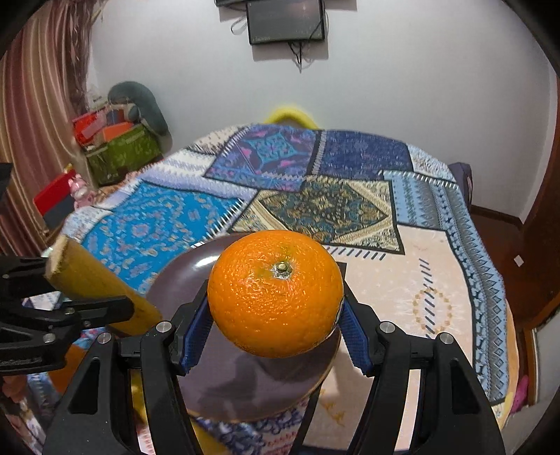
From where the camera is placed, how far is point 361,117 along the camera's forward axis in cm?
101.2

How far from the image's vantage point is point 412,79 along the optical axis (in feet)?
2.479

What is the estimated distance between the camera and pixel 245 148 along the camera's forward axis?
1.501 ft

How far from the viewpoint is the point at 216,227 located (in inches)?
12.08

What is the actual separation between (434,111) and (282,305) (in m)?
1.367

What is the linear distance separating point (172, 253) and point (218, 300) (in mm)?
198

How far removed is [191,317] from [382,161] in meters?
0.441

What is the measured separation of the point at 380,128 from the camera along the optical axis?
3.332 ft

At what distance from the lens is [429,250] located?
0.773ft

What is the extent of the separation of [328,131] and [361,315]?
0.521 metres

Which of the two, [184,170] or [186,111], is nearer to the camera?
[184,170]

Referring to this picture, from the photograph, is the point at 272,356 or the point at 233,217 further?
the point at 233,217

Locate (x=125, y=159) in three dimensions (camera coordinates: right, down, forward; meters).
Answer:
(-0.976, -0.476, 1.122)

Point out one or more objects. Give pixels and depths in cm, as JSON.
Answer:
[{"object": "yellow-green stick", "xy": [95, 287], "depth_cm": 10.2}]

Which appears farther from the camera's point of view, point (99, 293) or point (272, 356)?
point (99, 293)

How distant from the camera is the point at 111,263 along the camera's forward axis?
251mm

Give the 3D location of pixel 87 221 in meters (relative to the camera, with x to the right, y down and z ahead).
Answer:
(-0.343, -0.019, 0.288)

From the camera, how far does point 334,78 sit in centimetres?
90.8
